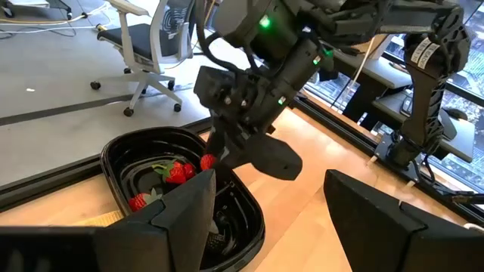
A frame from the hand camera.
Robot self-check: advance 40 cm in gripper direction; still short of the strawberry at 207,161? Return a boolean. False
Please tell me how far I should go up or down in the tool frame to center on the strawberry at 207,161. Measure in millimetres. Down 86 mm
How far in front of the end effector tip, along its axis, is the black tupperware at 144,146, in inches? Around 9.6 in
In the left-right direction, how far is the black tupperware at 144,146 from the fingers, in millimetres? Left 161 mm
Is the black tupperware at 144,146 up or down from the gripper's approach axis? Down
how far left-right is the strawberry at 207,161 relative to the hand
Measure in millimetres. Left 60 mm
